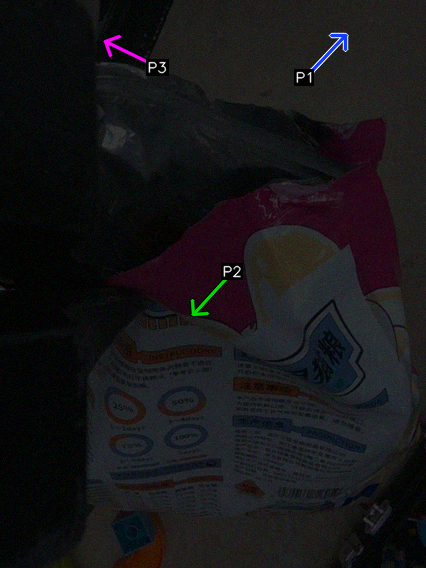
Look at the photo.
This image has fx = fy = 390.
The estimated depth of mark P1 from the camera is 17 inches.
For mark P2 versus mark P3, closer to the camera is mark P2.
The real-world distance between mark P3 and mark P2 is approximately 18 inches.
